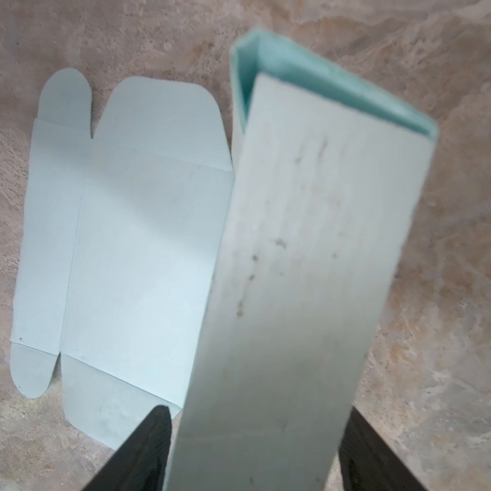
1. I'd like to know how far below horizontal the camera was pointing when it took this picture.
about 78°
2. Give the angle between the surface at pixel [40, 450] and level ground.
about 0°
